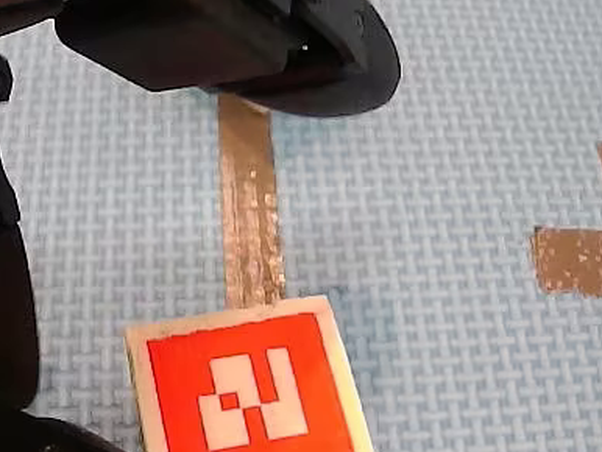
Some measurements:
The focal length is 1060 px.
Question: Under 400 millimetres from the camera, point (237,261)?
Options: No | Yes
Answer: Yes

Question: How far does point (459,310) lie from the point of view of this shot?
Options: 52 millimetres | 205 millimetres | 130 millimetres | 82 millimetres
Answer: 205 millimetres

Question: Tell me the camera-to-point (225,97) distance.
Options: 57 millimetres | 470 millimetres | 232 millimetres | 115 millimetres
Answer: 232 millimetres

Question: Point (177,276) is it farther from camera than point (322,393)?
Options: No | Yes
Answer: Yes

